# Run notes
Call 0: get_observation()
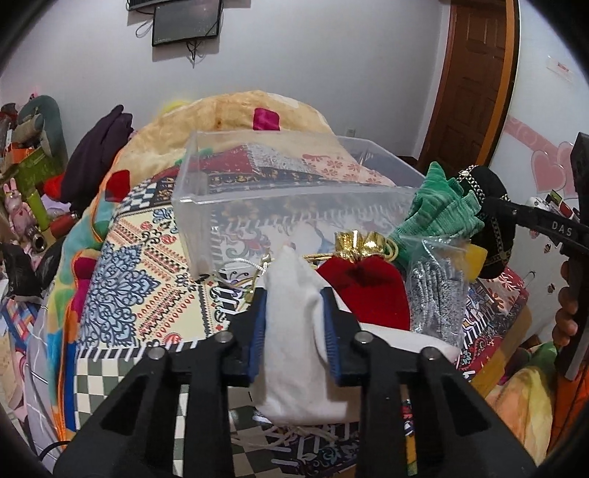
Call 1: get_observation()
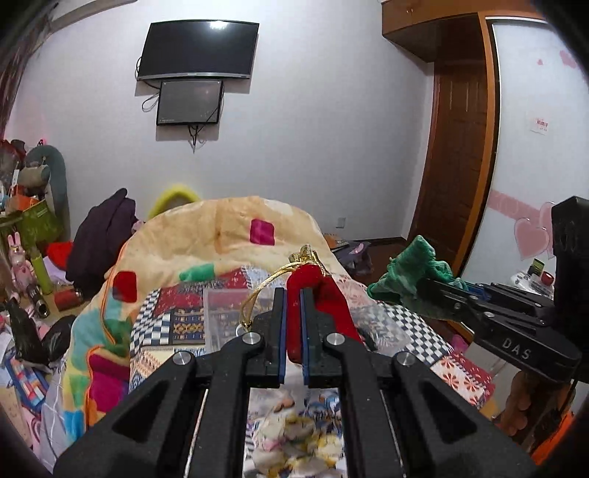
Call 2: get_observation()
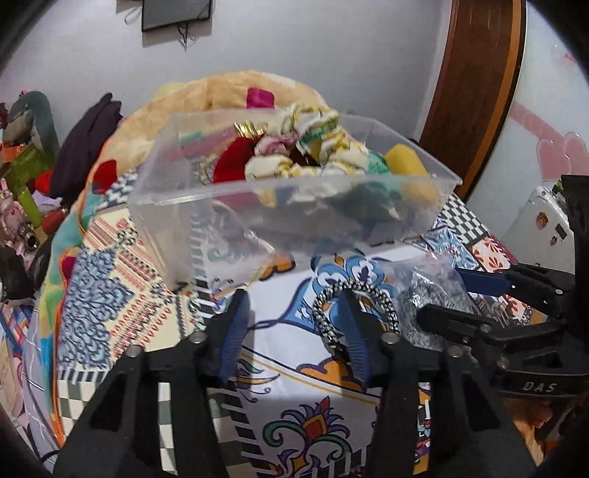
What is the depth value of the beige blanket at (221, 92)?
~20 inches
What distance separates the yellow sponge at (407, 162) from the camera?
~8 inches
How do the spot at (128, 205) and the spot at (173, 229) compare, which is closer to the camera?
The spot at (128, 205)
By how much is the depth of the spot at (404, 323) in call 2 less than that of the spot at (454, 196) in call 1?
59 inches
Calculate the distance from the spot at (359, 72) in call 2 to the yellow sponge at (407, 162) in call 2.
~65 inches
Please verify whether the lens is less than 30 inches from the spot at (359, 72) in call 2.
No
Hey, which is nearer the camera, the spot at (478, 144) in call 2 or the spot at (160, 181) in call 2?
The spot at (160, 181) in call 2
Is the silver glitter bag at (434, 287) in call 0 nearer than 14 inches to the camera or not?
Yes
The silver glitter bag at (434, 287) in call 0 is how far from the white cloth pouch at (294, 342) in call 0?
~5 inches
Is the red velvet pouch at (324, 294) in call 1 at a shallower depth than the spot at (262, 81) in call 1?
Yes
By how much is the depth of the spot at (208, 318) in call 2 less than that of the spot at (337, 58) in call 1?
46 inches
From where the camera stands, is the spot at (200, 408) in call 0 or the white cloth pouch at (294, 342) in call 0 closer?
The spot at (200, 408) in call 0
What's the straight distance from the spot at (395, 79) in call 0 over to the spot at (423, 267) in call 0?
~78 inches
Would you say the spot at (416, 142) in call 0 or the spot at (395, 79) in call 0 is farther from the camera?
The spot at (416, 142) in call 0
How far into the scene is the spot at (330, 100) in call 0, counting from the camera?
~56 inches
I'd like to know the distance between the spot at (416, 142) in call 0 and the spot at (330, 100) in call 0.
~45 inches
